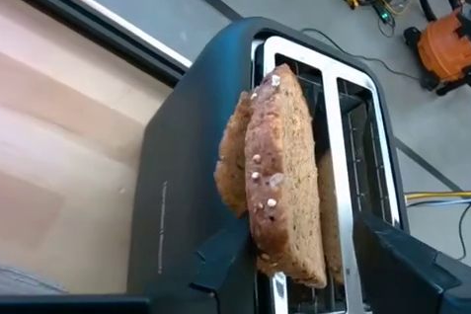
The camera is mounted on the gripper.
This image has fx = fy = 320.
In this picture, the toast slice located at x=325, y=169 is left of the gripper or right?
Right.

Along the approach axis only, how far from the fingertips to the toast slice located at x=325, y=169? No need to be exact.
7cm.

